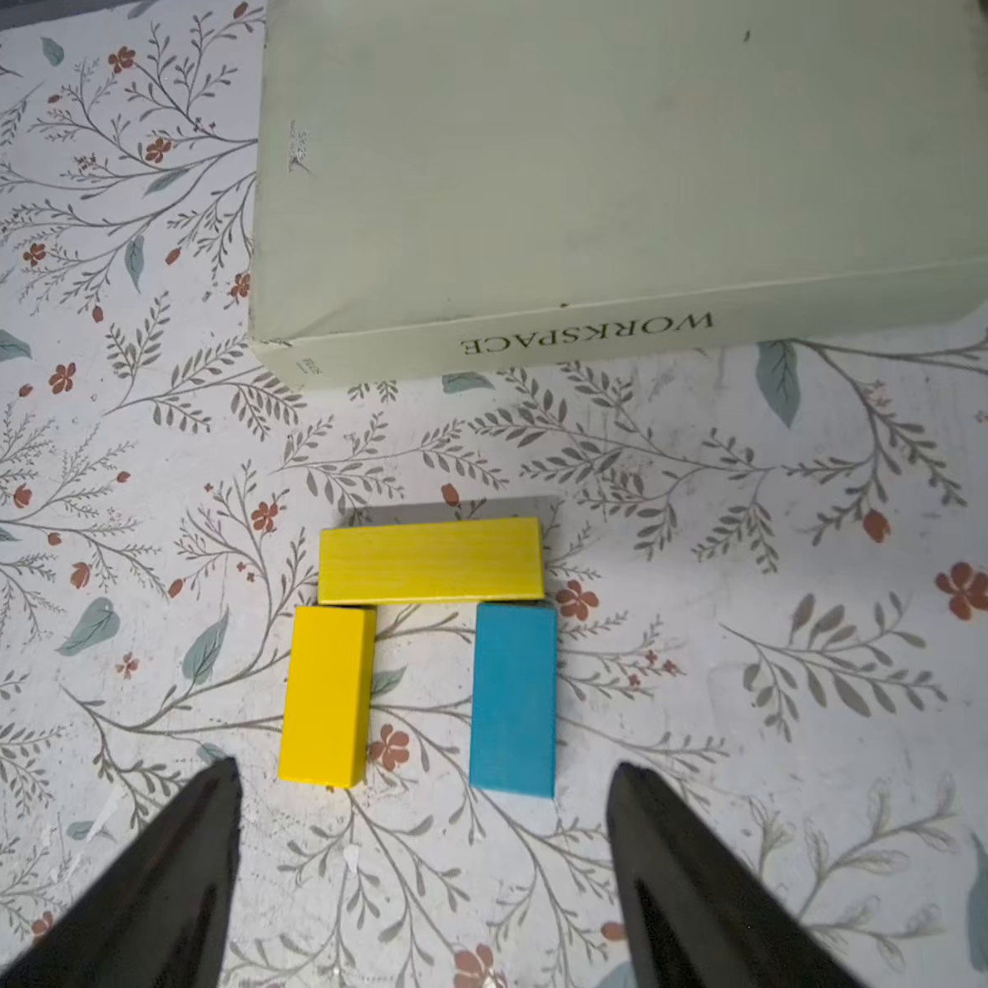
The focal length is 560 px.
Need the left-right offset of the yellow block at [469, 560] wrt the fingertips. (Unit: inches)
right: 0.5
How far off is the yellow block at [469, 560] from whoever took this picture? (Unit: inches) Digits only.
8.5
